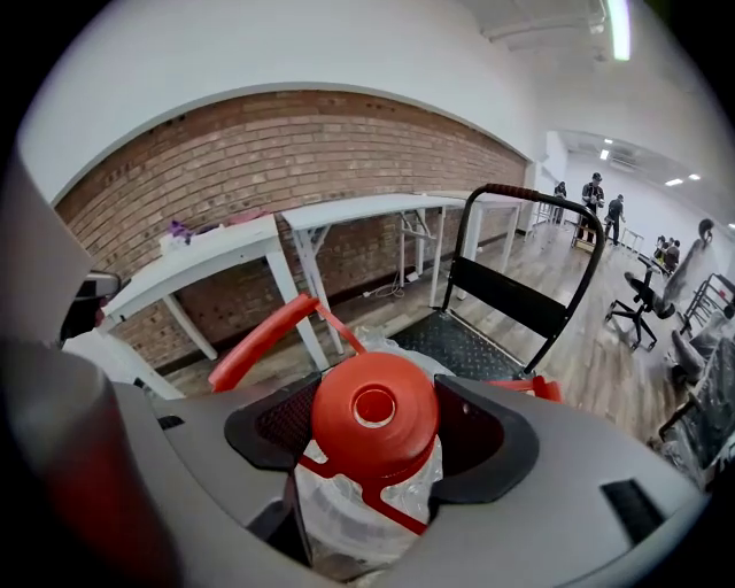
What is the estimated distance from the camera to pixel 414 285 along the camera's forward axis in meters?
1.51

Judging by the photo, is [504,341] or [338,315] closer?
[504,341]

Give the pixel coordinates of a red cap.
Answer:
(376, 412)

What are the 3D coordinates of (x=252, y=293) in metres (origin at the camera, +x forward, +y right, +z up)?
(0.976, -0.803, 0.004)

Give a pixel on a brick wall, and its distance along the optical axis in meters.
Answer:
[299,149], 0.746 meters

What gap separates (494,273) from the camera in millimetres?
583

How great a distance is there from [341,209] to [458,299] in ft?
3.63

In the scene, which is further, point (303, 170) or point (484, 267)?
point (303, 170)

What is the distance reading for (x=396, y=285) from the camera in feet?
4.96

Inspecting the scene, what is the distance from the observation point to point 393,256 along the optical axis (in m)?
1.45

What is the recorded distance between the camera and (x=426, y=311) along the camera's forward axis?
1216 millimetres

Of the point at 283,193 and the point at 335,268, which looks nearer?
the point at 283,193

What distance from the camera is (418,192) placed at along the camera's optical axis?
4.182 ft

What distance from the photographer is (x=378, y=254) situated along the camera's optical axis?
1361 mm

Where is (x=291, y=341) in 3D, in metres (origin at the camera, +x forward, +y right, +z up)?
(1.063, -0.569, -0.318)

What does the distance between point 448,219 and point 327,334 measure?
1.57 metres

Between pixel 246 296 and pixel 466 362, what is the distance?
4.241 ft

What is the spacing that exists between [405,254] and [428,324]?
821 millimetres

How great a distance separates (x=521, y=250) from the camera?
6.795ft
